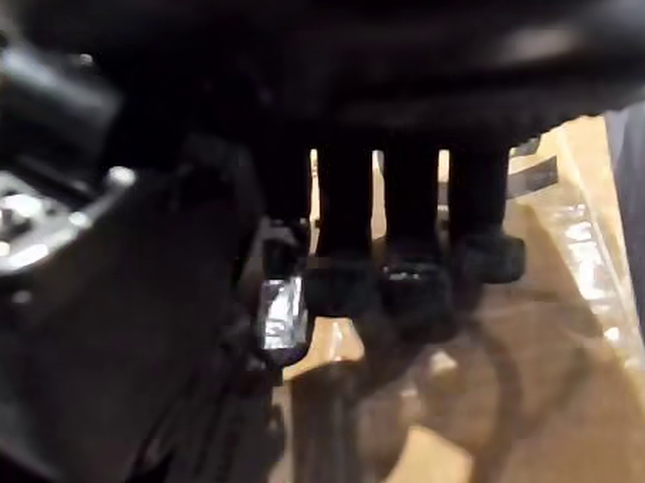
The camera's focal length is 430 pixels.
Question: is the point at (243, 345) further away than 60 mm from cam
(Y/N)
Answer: Y.

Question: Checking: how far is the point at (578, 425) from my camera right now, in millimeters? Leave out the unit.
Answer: 96

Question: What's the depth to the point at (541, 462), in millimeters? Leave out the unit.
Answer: 93

